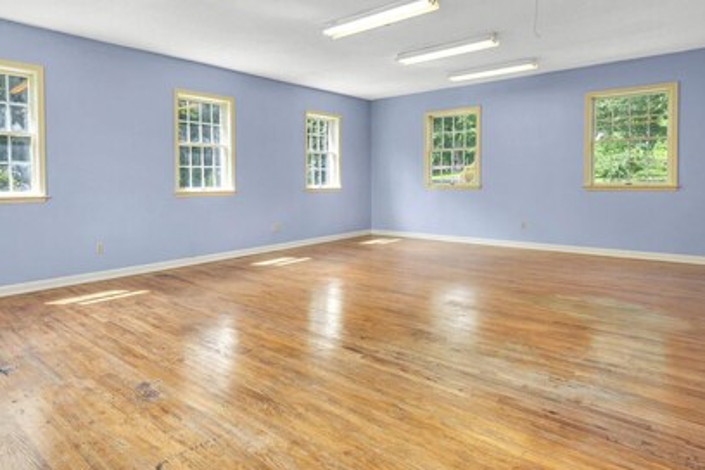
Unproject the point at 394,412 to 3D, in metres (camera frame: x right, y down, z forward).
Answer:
(0.18, 0.87, 2.42)

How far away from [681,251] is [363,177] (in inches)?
195

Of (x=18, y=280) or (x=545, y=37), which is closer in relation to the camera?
(x=18, y=280)

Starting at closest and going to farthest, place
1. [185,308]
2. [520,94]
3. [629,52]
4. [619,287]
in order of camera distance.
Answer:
[185,308] → [619,287] → [629,52] → [520,94]

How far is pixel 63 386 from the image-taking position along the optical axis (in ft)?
7.89

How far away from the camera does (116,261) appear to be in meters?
5.05

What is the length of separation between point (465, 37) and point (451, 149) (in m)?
3.41

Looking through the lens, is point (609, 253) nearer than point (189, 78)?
No

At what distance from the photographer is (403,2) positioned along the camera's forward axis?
3.96 metres

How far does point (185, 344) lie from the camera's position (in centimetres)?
312

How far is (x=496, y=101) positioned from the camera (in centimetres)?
801

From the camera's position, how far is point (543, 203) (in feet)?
25.6

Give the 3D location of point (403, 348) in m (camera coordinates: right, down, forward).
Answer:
(0.31, 0.76, 3.30)

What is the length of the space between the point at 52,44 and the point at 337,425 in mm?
4715

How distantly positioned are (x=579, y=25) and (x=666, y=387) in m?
3.85

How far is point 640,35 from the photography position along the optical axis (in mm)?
5697

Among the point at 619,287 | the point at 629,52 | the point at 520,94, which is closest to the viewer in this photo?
the point at 619,287

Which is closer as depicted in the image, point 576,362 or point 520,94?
point 576,362

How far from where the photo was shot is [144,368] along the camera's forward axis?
270cm

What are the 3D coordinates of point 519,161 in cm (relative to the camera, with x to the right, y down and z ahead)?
(265, -126, 794)

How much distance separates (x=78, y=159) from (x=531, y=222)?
6.81 metres

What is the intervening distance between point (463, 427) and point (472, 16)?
389cm

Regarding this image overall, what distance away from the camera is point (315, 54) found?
5664 millimetres
